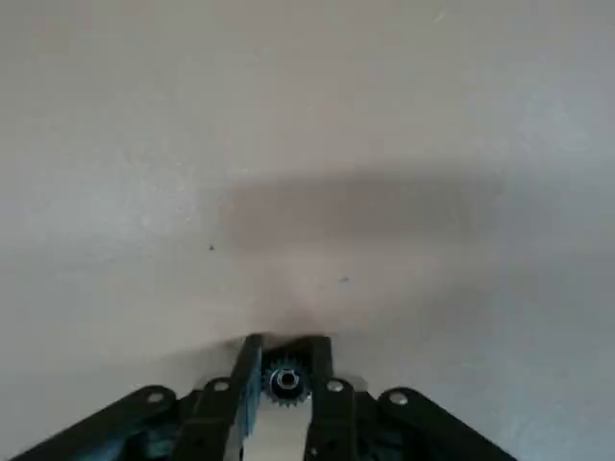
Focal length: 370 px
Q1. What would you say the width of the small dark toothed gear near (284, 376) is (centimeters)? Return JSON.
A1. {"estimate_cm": 2.0}

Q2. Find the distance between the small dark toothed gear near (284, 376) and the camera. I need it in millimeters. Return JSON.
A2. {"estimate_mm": 153}

